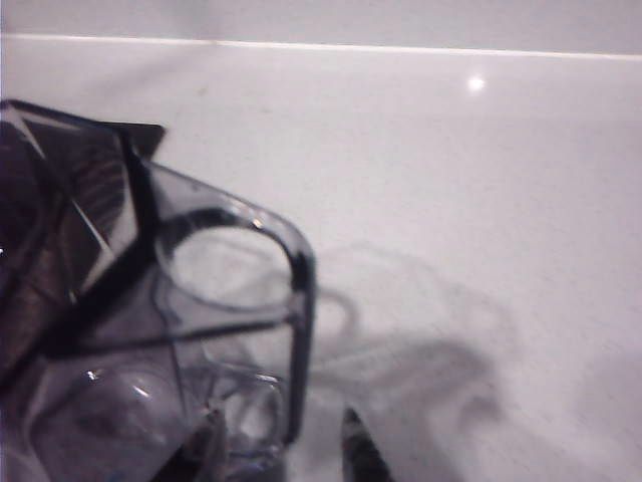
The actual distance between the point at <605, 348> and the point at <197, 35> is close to 13 in.
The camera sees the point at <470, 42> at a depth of 13 in.
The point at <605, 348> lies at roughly 7 in from the camera.
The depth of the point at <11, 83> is 12 in.
